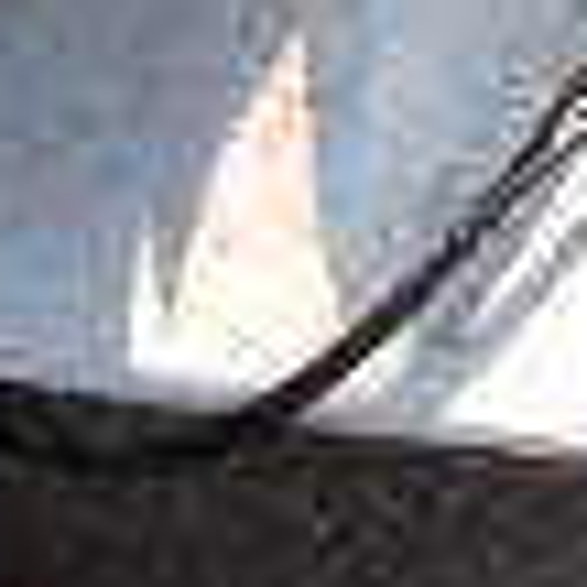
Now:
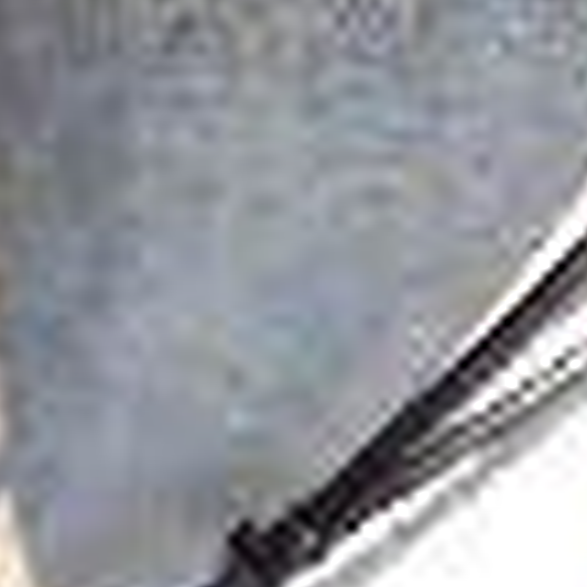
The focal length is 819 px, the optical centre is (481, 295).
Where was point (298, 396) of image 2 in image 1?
[467, 132]
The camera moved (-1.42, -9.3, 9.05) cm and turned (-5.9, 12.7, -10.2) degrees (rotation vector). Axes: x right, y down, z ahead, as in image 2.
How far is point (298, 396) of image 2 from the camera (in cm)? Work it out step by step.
In image 1: (467, 132)
Lens distortion: small
Corrected for the turn = (467, 132) rotated by (5.9, -12.7, 10.2) degrees = (319, 20)
Parallax in y = 20 - 396 = -376 px
Pixels from centre = 20 - 295 = -275 px
Depth = (focal length * move down - pixels from centre * move ahead) / parallax = (819 * (-9.3) - (-275) * 9.05) / (-376) = (-7616.7 - (-2488.75)) / (-376) = -5127.95 / (-376) = 13.6 cm
